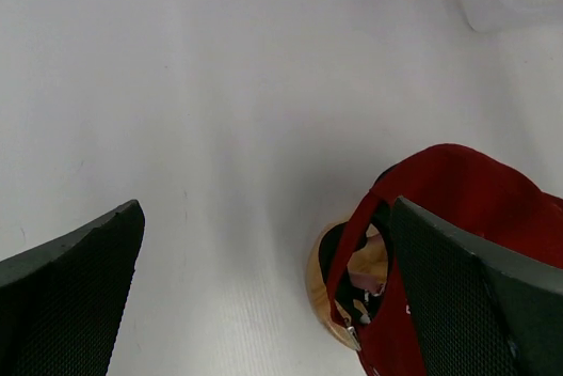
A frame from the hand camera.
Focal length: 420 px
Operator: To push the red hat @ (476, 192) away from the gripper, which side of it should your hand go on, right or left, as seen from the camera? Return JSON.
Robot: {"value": "left"}
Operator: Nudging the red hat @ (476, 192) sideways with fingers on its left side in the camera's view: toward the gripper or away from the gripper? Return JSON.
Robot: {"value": "away from the gripper"}
